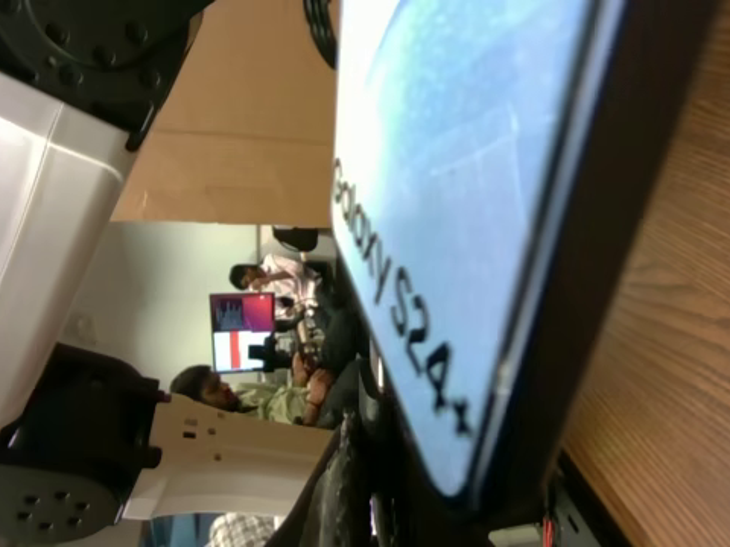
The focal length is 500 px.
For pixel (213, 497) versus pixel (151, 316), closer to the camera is pixel (213, 497).
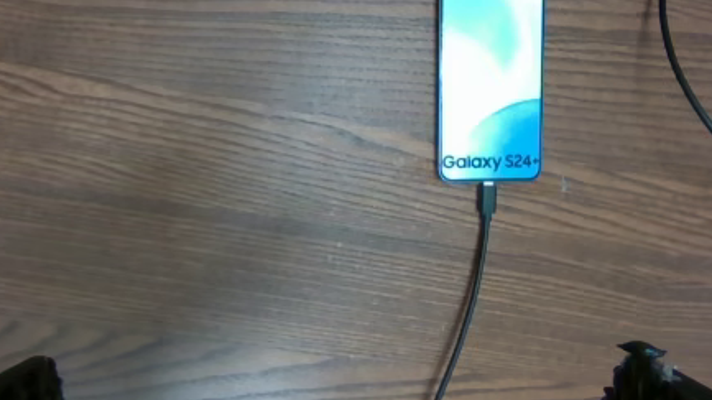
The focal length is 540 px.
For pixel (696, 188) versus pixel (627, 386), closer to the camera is pixel (627, 386).
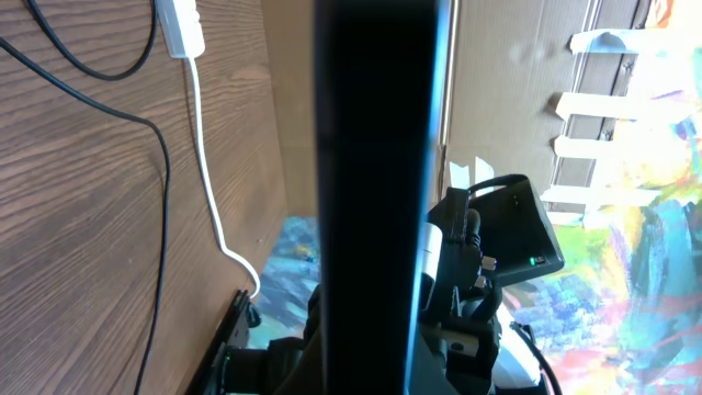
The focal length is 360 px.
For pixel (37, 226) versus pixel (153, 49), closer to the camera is pixel (37, 226).
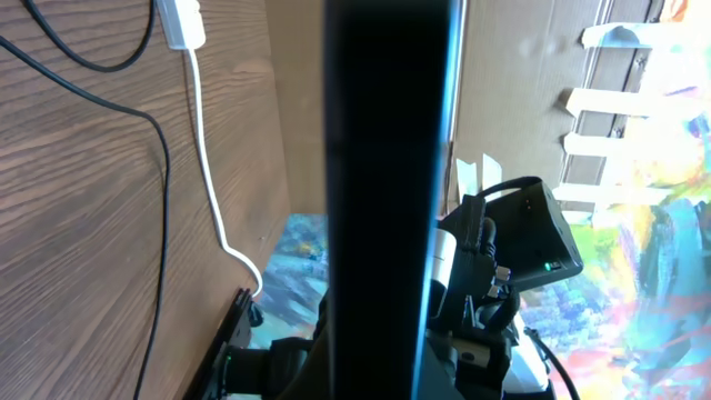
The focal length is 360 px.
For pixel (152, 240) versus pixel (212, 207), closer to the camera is pixel (152, 240).
